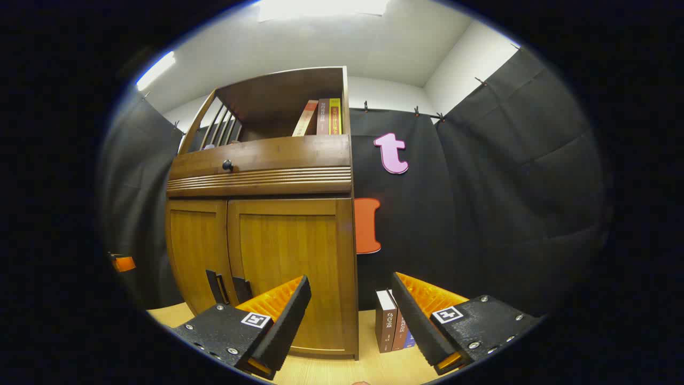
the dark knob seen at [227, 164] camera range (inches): 13.0
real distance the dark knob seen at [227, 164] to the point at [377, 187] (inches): 29.5
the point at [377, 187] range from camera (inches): 36.3
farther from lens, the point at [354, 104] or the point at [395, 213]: point at [354, 104]
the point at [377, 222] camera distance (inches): 34.5
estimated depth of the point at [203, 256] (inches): 12.0
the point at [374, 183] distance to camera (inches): 36.6
